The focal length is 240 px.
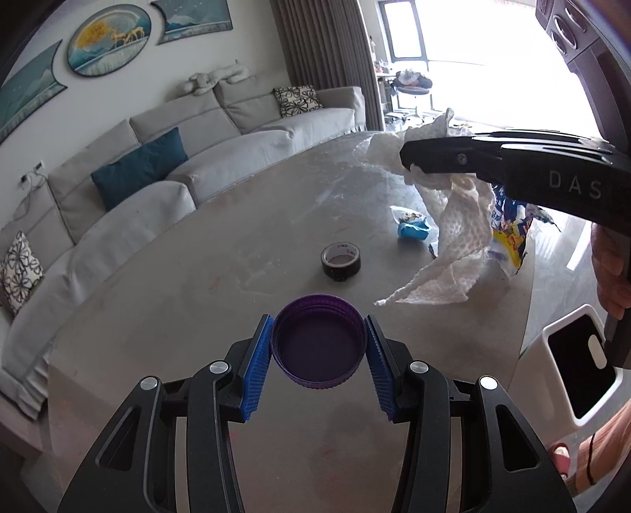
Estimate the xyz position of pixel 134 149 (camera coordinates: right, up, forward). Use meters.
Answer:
(-1.231, 0.773, 1.166)

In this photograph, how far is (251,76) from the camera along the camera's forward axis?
161.4 centimetres

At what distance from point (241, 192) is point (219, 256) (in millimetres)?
262

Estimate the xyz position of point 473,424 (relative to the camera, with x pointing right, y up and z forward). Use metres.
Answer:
(0.049, -0.050, 0.051)

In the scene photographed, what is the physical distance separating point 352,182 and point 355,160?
14.3cm

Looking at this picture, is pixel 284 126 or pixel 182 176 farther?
pixel 284 126

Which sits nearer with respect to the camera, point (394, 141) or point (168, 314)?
point (394, 141)

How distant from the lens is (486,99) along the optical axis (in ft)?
7.511

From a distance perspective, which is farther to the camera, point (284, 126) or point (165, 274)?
point (284, 126)

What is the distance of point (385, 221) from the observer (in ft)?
1.178

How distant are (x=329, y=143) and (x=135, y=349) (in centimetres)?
79.9

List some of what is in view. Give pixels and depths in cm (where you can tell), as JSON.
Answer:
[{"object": "purple cap", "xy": [318, 343], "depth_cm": 11.2}, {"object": "black tape roll", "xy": [341, 263], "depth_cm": 29.3}, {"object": "white bin", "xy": [552, 336]}]

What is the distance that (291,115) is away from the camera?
1.763 metres

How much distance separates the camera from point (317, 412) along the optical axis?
17.6 centimetres

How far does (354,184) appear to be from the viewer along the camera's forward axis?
1.565 feet

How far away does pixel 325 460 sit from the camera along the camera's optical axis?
0.143 meters

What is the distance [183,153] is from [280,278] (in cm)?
148.0

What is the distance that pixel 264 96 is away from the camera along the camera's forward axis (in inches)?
68.09
